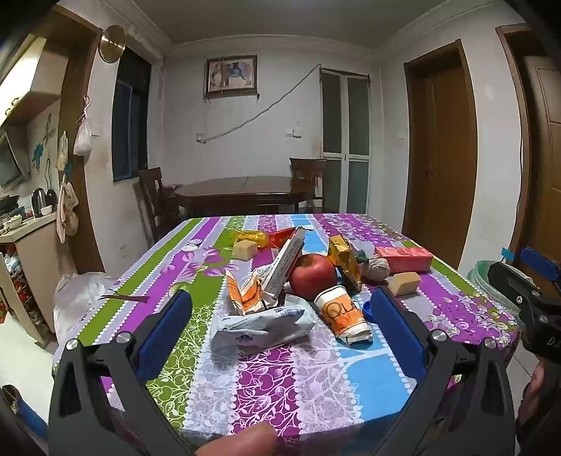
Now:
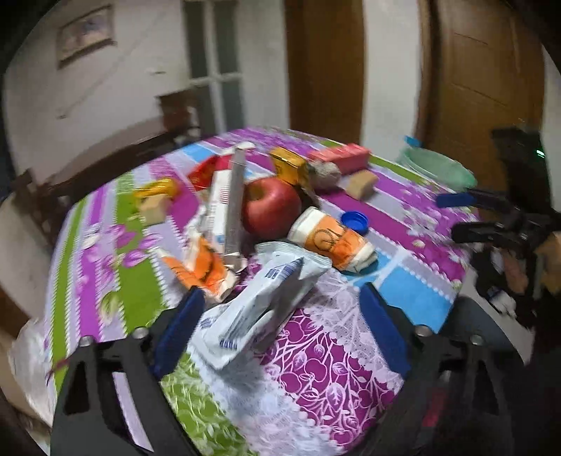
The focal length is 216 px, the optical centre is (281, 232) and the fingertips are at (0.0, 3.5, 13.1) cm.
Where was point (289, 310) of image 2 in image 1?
[280, 341]
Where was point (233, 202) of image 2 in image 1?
[284, 261]
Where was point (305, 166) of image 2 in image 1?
[351, 254]
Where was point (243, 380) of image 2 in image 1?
[222, 361]
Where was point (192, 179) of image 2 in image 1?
[271, 238]
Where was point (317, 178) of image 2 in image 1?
[367, 268]
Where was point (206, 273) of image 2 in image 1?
[249, 299]
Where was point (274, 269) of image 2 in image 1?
[281, 308]
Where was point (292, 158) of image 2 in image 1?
[341, 245]
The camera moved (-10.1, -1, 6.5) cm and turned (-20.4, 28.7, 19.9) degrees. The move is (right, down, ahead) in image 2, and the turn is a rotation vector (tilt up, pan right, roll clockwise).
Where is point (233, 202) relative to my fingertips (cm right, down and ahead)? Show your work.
Same point in image 1: (284, 261)
Lens distortion: small
Without the rotation = (284, 261) rotated by (20.4, -28.7, -19.9) degrees = (164, 200)
Disparity in x = 164 - 233 = -69 px
Pixels from centre = 164 - 281 = -117 px
Depth = (focal length * move right - pixels from centre * move ahead) / disparity = (216 * (-10.1) - (-117) * 6.5) / (-69) = (-2181.6 - (-760.5)) / (-69) = -1421.1 / (-69) = 20.6 cm
Right of the camera = (x - centre x) * depth / focal length = (233 - 281) * 20.6 / 216 = -4.6 cm
Down from the camera = (y - centre y) * depth / focal length = (202 - 232) * 20.6 / 216 = -2.9 cm
Offset = (right, down, depth) - fingertips = (-4.6, -2.9, 20.6) - (0.0, 3.5, 13.1) = (-4.6, -6.4, 7.5) cm
If I closed now, would that point be between the fingertips? no
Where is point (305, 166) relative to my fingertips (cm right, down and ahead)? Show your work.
Same point in image 1: (351, 254)
Lens distortion: small
Without the rotation = (351, 254) rotated by (20.4, -28.7, -19.9) degrees = (231, 170)
Disparity in x = 231 - 305 = -74 px
Pixels from centre = 231 - 281 = -50 px
Depth = (focal length * move right - pixels from centre * move ahead) / disparity = (216 * (-10.1) - (-50) * 6.5) / (-74) = (-2181.6 - (-325)) / (-74) = -1856.6 / (-74) = 25.1 cm
Right of the camera ≈ 2.9 cm
Down from the camera ≈ -8.0 cm
Offset = (right, down, depth) - fingertips = (2.9, -8.0, 25.1) - (0.0, 3.5, 13.1) = (2.9, -11.5, 12.0) cm
If I closed now, would that point be between the fingertips? no
